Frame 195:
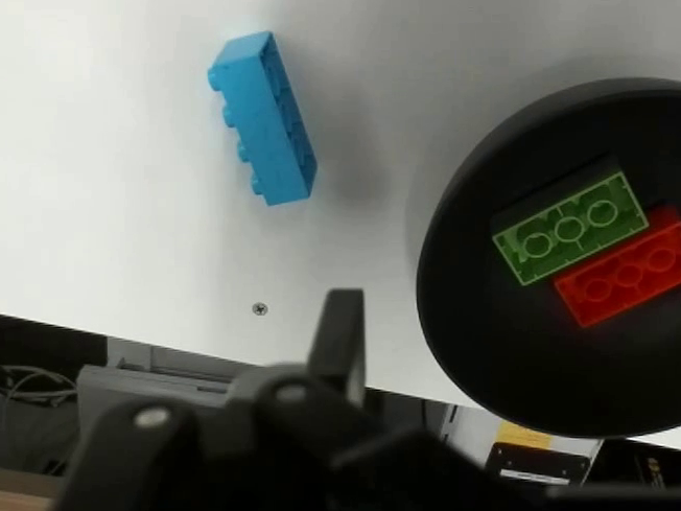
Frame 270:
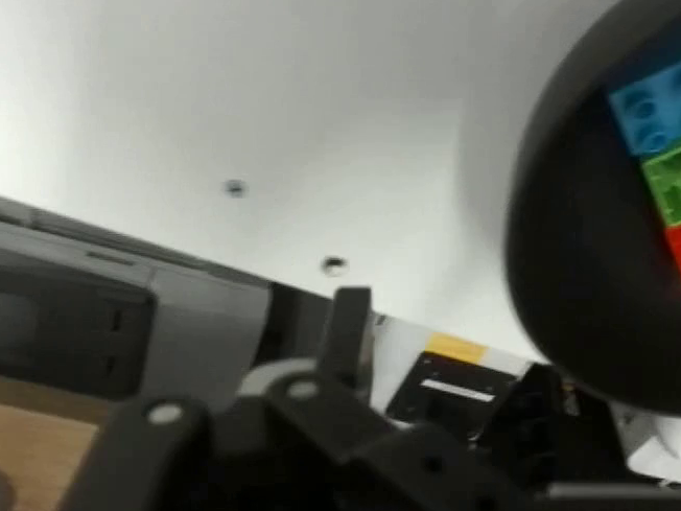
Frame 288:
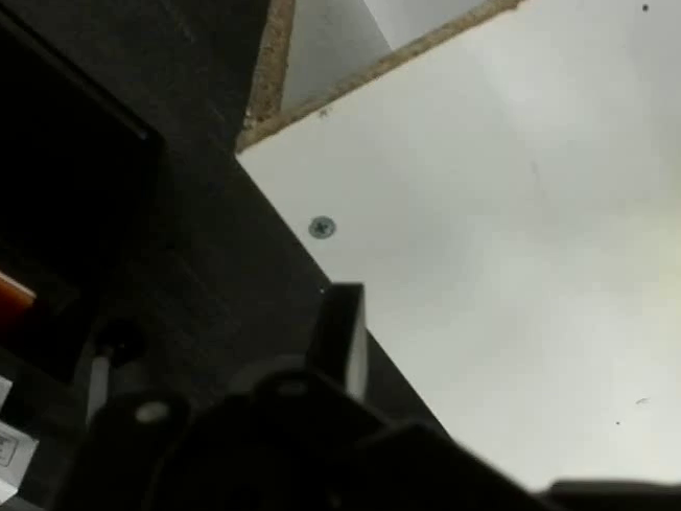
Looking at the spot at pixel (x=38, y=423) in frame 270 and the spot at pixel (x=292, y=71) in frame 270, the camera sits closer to the spot at pixel (x=292, y=71) in frame 270.
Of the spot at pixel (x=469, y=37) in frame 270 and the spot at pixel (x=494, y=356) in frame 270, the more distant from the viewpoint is the spot at pixel (x=494, y=356) in frame 270.
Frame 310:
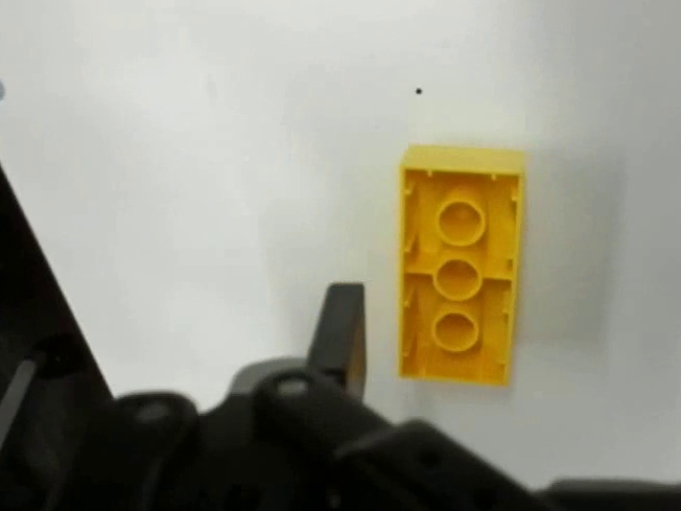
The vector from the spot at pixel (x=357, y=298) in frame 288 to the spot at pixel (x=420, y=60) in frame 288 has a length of 77 mm.
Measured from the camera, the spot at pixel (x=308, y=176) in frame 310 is 223 mm away.
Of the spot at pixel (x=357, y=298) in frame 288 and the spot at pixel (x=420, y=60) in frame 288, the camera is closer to the spot at pixel (x=357, y=298) in frame 288.
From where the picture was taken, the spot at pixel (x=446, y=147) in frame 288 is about 210 mm away.
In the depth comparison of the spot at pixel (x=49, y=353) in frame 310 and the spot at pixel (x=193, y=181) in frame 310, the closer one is the spot at pixel (x=193, y=181) in frame 310.
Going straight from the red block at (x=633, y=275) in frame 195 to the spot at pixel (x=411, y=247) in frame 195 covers 106 mm.
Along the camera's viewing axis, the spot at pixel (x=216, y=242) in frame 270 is 301 mm out.
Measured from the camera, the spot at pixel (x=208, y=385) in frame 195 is 1178 mm away.
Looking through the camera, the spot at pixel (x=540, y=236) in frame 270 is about 240 mm away.
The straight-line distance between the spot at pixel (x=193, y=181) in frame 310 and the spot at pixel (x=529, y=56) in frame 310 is 102 mm.
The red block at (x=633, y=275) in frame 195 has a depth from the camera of 347 mm.
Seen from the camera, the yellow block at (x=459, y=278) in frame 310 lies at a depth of 208 mm.
